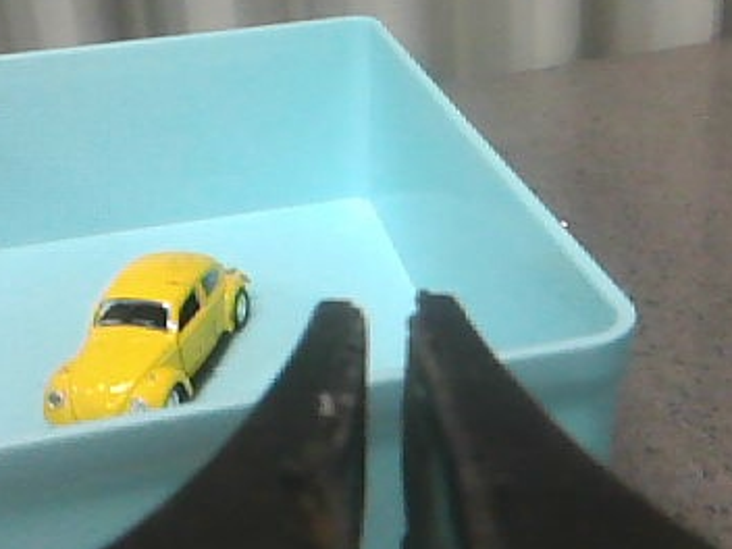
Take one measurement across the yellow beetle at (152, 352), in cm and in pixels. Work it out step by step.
Physical size ≈ 4.7 cm
Endpoints: (94, 311), (196, 383)
Apparent size = sqrt((196 - 94)^2 + (383 - 311)^2) = 125 px
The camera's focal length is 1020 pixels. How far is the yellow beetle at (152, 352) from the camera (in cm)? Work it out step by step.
Distance from the camera = focal length * physical size / apparent size = 1020 * 4.7 / 125 = 38.4 cm
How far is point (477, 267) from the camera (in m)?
0.359
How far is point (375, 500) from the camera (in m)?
0.107
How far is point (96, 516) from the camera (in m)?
0.223
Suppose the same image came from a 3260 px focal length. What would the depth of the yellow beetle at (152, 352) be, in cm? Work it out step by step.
Distance from the camera = focal length * physical size / apparent size = 3260 * 4.7 / 125 = 122.6 cm
